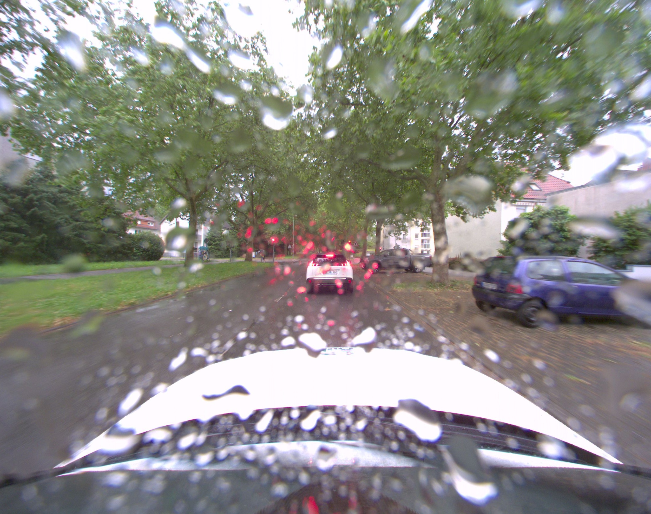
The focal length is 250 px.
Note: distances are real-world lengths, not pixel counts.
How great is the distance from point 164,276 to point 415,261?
52.3 feet

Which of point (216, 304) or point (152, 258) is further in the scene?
point (152, 258)

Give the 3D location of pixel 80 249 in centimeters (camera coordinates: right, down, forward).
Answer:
(-2409, -74, 2520)

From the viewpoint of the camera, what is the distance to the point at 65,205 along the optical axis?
24123 millimetres

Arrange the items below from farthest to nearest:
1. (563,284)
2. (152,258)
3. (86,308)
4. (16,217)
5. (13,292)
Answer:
(152,258) > (16,217) > (13,292) > (86,308) > (563,284)

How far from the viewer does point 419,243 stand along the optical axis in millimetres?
57190

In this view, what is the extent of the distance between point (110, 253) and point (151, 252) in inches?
178

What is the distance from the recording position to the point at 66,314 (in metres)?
5.70

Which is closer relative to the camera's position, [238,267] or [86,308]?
[86,308]

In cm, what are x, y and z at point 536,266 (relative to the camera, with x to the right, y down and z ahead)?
(441, 20, 520)

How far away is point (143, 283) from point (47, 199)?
21945 mm

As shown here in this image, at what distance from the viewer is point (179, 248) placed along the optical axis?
54157 mm

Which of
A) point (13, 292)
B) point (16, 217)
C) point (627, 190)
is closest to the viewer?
point (13, 292)

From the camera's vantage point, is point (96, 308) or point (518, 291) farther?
point (96, 308)

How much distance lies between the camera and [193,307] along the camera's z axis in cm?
731

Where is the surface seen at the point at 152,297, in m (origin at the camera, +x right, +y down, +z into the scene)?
(-5.53, 1.27, 8.16)

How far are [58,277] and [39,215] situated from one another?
15.3 m

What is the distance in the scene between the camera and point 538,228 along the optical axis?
15.8 meters

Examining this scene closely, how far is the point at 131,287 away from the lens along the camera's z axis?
9.25 m

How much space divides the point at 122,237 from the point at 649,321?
4138 cm

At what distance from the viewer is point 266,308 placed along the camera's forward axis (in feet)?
22.7

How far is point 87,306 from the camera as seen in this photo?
6393 millimetres

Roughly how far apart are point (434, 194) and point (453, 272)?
9245 mm
